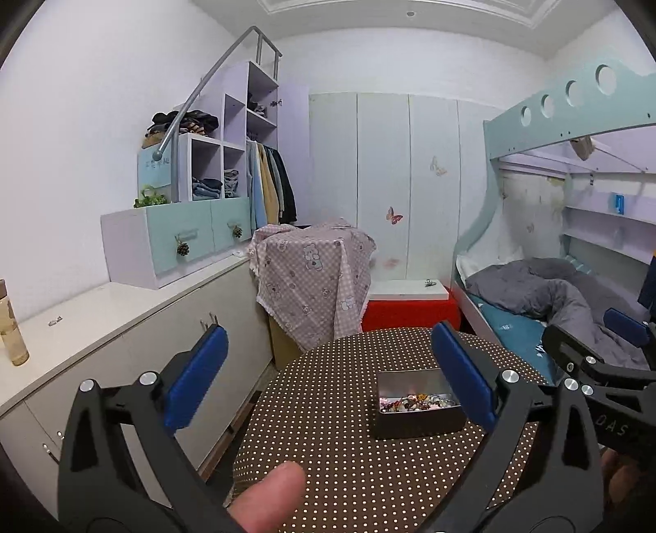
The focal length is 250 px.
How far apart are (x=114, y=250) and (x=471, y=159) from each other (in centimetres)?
227.2

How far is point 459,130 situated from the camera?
1.599 m

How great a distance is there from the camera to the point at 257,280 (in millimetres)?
1284

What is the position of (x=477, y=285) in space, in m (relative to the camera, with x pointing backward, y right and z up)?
(-1.447, 0.960, -0.206)

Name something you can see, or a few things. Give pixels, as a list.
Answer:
- long white cabinet (103, 328)

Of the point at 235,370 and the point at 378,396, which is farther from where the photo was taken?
the point at 235,370

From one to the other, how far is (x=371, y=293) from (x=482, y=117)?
64.81 inches

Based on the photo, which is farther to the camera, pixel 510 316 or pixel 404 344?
pixel 510 316

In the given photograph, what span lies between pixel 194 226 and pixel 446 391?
3.320 feet

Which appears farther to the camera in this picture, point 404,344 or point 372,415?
point 404,344

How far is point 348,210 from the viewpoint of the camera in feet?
6.188

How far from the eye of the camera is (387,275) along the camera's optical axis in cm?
194.6

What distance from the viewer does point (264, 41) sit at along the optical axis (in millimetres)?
1500

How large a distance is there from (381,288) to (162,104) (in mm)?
1861

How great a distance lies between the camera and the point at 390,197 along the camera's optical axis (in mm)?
1817

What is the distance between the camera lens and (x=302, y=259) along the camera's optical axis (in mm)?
1244

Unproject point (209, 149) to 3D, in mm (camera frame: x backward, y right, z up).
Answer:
(-1089, -599, 516)

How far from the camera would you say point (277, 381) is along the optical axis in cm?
44.0
